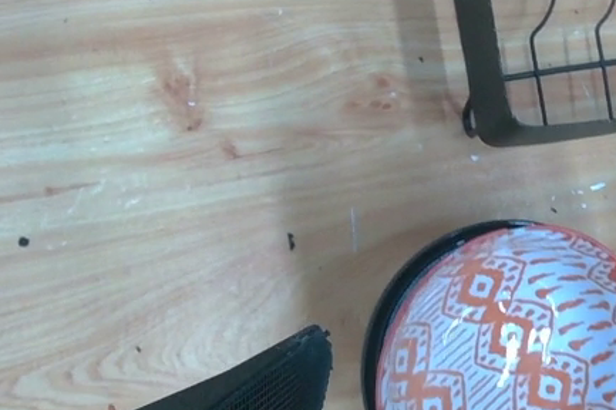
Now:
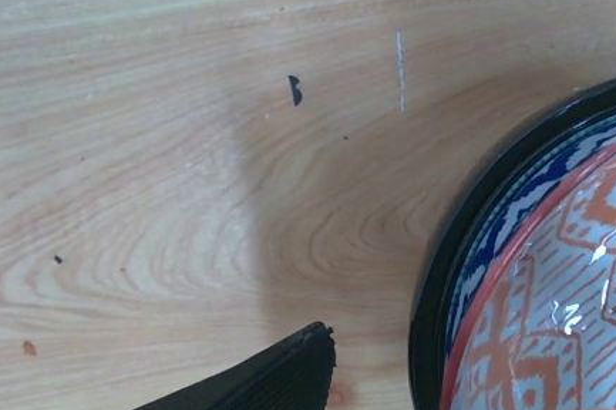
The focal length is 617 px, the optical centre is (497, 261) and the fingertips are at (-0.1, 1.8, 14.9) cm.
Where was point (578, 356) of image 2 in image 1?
[462, 387]
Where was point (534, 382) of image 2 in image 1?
[436, 401]
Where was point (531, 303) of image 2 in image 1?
[431, 353]
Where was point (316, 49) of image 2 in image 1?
[303, 218]
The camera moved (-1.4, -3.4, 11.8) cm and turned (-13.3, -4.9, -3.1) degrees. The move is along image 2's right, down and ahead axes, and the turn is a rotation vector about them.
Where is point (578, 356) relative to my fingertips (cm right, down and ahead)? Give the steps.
Same point in image 1: (462, 387)
Lens distortion: small
Without the rotation = (462, 387) rotated by (13.3, 4.9, 3.1) degrees = (512, 241)
Shift in y = 241 − 356 = -115 px
Pixels from centre = 241 − 261 = -20 px
Depth = (focal length × move down − pixels from centre × move ahead) / shift = (617 × (-3.4) − (-20) × 11.8) / (-115) = (-2097.8 − (-236)) / (-115) = -1861.8 / (-115) = 16.2 cm
Right of the camera = (x − centre x) × depth / focal length = (578 − 497) × 16.2 / 617 = 2.1 cm
Down from the camera = (y − centre y) × depth / focal length = (356 − 261) × 16.2 / 617 = 2.5 cm
From the fingertips = (right, down, depth) − fingertips = (2.1, 2.5, 16.2) − (-0.1, 1.8, 14.9) = (2.2, 0.7, 1.3) cm
Would the fingertips close on that exact spot? maybe
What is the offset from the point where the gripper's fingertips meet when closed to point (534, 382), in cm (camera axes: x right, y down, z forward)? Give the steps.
Same point in image 1: (436, 401)
Lens distortion: small
Without the rotation = (436, 401) rotated by (13.3, 4.9, 3.1) degrees = (487, 253)
Shift in y = 253 − 382 = -129 px
Pixels from centre = 253 − 261 = -8 px
Depth = (focal length × move down − pixels from centre × move ahead) / shift = (617 × (-3.4) − (-8) × 11.8) / (-129) = (-2097.8 − (-94.4)) / (-129) = -2003.4 / (-129) = 15.5 cm
Right of the camera = (x − centre x) × depth / focal length = (534 − 497) × 15.5 / 617 = 0.9 cm
Down from the camera = (y − centre y) × depth / focal length = (382 − 261) × 15.5 / 617 = 3.0 cm
From the fingertips = (right, down, depth) − fingertips = (0.9, 3.0, 15.5) − (-0.1, 1.8, 14.9) = (1.0, 1.2, 0.6) cm
Would the fingertips close on that exact spot? maybe
